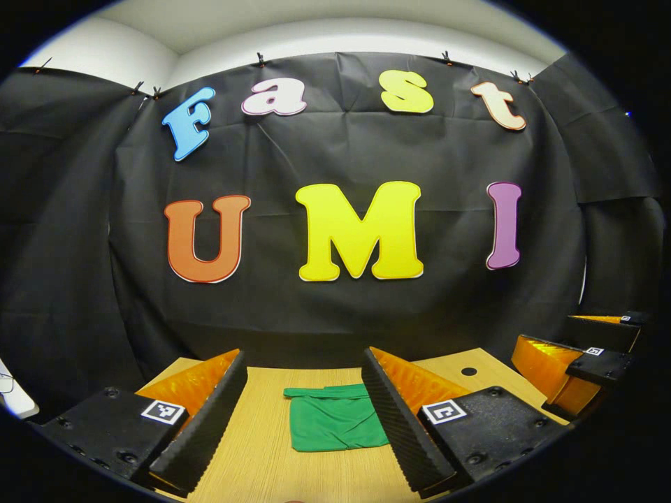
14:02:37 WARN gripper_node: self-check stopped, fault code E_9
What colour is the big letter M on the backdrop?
The letter M is yellow.

Looking at this photo, what's the depth of the black cloth wall located at column 354, row 314? A rough figure will do.
The camera is separated from the black cloth wall located at column 354, row 314 by 63cm.

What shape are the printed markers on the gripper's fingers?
The printed markers are square.

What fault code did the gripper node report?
The gripper node reported fault code E_9.

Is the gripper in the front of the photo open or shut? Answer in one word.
Open

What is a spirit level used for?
A spirit level is used to check whether a surface is perfectly horizontal or vertical.

How far away does the surface at column 273, row 241 sit from the point where this was shot? A rough figure will do.
The surface at column 273, row 241 appears at a camera distance of 61cm.

